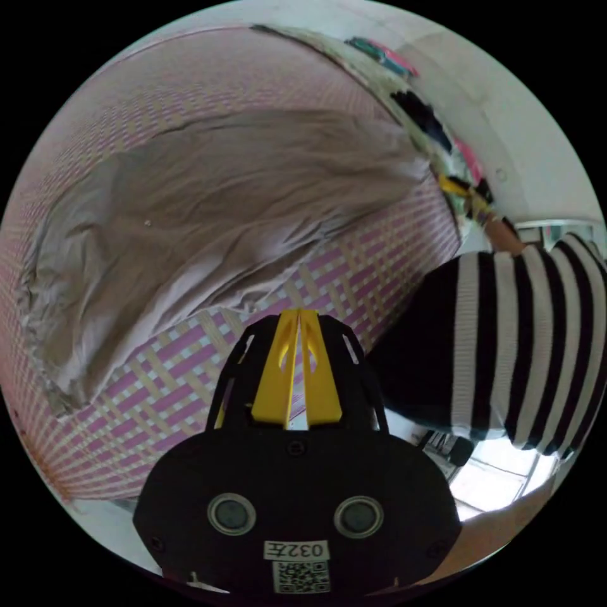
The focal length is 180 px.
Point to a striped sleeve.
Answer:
[506,341]

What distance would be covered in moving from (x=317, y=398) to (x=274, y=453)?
2.9 cm

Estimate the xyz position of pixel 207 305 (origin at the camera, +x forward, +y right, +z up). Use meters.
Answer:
(0.167, -0.101, 0.005)

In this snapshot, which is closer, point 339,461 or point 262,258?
point 339,461

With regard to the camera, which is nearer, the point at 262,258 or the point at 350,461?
the point at 350,461

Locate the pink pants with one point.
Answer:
(208, 208)

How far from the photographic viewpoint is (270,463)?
0.132 ft

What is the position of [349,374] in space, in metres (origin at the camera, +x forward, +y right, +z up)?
(0.077, 0.020, -0.029)

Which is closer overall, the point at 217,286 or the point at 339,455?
the point at 339,455

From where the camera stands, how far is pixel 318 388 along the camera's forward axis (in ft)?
0.235

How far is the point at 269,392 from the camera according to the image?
0.223ft

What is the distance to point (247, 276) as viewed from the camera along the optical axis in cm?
18.4

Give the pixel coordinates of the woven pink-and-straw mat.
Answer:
(354, 265)

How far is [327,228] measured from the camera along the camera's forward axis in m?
0.219

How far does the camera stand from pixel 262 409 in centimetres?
6.2

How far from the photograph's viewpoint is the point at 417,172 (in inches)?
12.18

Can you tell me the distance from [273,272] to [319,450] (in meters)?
0.177

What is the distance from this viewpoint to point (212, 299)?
16.9 cm

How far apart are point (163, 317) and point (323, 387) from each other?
0.167 m
